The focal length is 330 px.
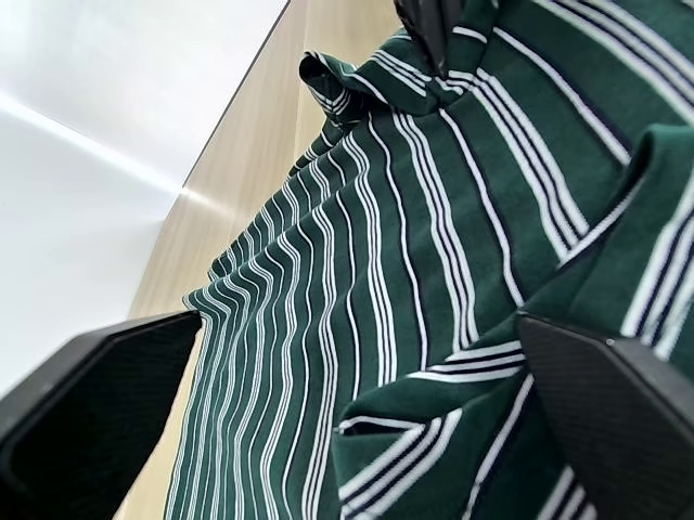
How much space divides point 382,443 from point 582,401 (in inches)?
1.86

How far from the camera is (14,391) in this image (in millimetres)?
50

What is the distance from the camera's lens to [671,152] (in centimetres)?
7.8

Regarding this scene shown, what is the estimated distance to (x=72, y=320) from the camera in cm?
65.9

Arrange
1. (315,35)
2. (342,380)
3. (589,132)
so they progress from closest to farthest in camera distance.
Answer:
1. (589,132)
2. (342,380)
3. (315,35)

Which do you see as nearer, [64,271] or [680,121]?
[680,121]

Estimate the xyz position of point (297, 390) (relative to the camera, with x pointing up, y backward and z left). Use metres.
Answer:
(-0.057, -0.172, 0.029)

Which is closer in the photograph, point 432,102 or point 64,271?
point 432,102

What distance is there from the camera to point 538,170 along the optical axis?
112 mm

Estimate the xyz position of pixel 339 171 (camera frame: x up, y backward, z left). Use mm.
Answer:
(73, -216, 8)

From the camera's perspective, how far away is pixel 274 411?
183 mm

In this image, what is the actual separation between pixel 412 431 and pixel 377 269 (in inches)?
3.20

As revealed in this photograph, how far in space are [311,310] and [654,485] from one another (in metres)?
0.156

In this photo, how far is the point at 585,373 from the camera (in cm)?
6.0

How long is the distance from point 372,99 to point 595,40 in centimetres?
12.2

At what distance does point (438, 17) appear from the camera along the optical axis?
157 millimetres

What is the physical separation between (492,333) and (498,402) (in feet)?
0.065

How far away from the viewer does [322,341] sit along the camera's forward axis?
0.541 feet

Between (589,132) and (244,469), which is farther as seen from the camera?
(244,469)

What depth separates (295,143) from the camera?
1.049 ft

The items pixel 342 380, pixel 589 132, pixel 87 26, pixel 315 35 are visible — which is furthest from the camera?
pixel 87 26

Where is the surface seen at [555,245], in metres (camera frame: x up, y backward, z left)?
(0.011, -0.099, -0.061)

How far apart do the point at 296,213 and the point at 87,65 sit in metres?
0.778
